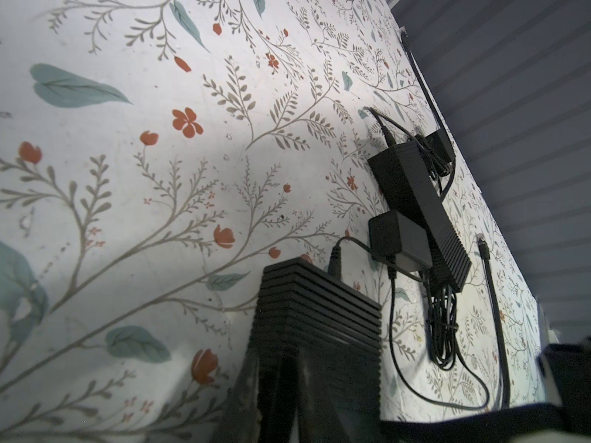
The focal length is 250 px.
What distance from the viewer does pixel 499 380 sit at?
0.305m

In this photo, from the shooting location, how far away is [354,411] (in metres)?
0.111

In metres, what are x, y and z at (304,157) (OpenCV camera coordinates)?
(0.006, -0.045, 0.188)

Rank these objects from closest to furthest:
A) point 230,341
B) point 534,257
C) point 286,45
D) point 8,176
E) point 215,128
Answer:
point 8,176
point 230,341
point 215,128
point 286,45
point 534,257

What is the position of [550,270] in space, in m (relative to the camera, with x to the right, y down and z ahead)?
(0.550, 0.099, 0.580)

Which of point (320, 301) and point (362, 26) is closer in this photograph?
point (320, 301)

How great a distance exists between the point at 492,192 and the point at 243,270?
669 mm

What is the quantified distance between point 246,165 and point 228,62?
0.072 metres

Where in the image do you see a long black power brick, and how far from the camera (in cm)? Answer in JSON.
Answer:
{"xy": [419, 207], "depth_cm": 23.8}

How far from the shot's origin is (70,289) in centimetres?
7.8

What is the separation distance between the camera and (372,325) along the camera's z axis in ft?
0.438

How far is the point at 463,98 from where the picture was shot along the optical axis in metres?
0.573

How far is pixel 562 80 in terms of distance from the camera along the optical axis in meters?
0.485

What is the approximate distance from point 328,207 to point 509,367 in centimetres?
34.4

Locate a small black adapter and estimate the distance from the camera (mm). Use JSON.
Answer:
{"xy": [399, 245], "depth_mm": 192}

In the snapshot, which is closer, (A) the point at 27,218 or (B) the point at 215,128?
(A) the point at 27,218

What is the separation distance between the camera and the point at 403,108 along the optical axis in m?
0.394

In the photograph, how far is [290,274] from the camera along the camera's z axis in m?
0.113

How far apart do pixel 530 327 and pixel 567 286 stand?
18.2 cm
